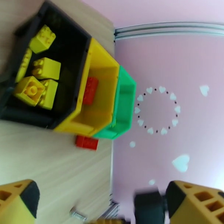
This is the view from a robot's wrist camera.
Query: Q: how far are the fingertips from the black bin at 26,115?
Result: Something like 6.7 in.
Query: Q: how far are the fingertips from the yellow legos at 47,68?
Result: Something like 8.6 in.
